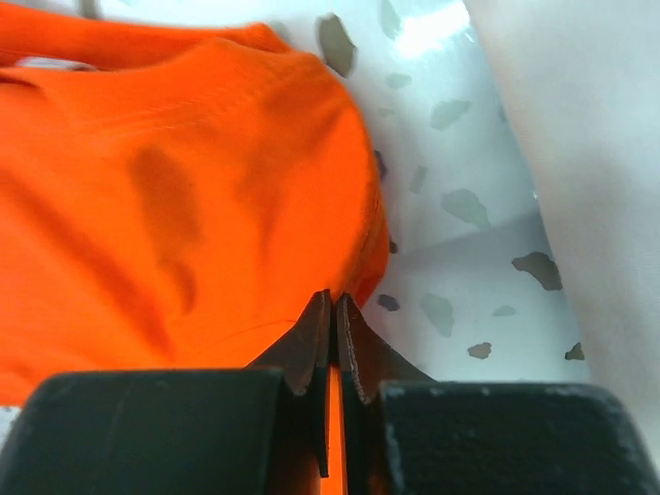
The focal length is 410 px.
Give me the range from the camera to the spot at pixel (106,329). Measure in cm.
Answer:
19.5 centimetres
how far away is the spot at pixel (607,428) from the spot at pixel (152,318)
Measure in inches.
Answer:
7.5 inches
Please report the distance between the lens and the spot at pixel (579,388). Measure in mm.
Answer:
33 millimetres
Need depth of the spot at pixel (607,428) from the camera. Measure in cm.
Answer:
3.1 centimetres
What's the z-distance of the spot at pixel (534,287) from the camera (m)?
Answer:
0.149 metres
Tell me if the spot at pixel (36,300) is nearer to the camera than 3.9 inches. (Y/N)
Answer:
N
